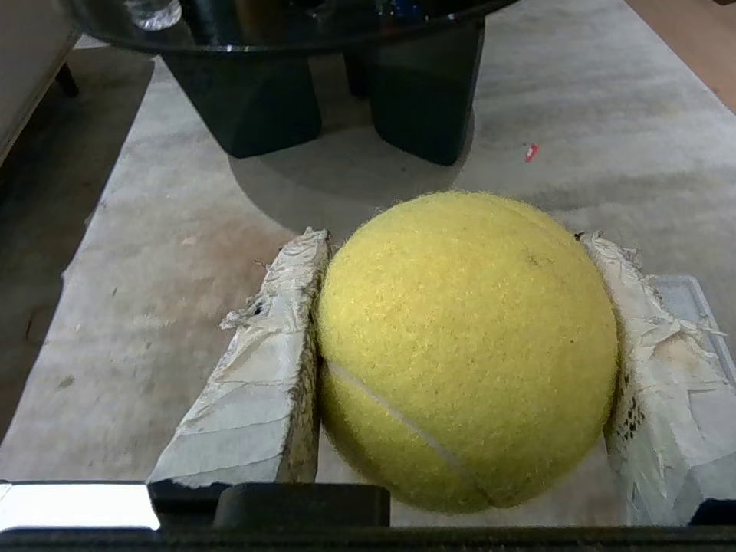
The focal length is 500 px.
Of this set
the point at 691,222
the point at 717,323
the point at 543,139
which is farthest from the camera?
the point at 543,139

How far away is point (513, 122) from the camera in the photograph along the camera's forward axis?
1.18 meters

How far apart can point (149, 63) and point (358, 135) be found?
2.652 feet

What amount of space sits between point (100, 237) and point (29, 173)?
0.36 metres

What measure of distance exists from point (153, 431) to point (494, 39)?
134.5cm

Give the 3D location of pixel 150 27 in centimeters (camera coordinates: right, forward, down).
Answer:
(-29.5, 69.7, -33.9)

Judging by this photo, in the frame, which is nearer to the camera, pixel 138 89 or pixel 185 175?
pixel 185 175

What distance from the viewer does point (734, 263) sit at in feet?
2.74

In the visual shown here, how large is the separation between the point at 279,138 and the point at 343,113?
0.655 ft

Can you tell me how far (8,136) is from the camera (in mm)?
1092

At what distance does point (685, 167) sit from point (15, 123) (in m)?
1.45

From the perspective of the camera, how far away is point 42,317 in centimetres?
98.1

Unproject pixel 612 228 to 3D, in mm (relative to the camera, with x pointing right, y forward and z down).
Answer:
(477, 919, -92)

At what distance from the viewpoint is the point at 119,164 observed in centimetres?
126.4

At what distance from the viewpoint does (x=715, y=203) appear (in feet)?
3.06

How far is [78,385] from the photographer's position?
34.25 inches

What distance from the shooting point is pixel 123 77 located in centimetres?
156.3

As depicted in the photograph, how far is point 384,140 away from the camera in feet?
3.90

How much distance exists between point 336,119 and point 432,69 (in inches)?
15.97

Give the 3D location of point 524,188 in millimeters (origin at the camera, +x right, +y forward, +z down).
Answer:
(335, 1025, -187)

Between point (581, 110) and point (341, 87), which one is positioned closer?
point (581, 110)

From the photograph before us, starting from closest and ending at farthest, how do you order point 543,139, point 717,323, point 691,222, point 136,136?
point 717,323 < point 691,222 < point 543,139 < point 136,136
